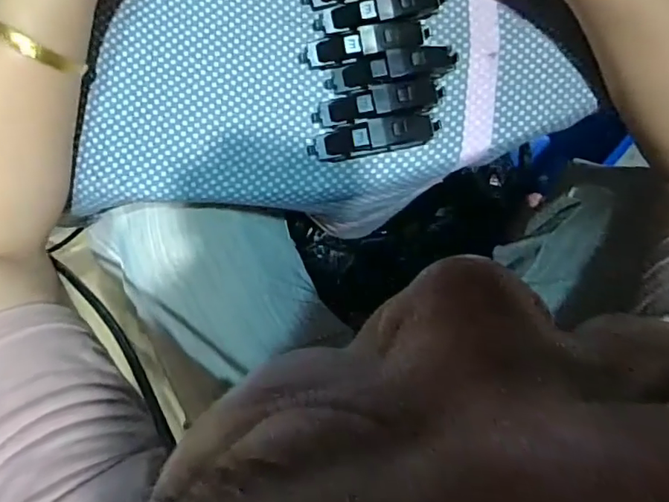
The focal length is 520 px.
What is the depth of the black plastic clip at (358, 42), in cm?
31.9
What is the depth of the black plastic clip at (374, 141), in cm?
31.7
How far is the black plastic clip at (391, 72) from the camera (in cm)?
31.7
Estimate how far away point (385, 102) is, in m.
0.307
